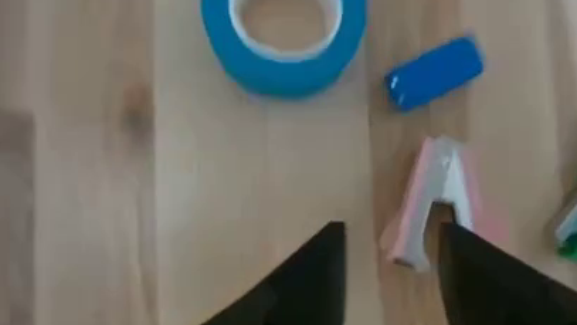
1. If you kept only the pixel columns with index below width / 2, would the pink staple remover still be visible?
no
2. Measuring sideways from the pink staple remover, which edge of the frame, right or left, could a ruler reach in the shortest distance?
right
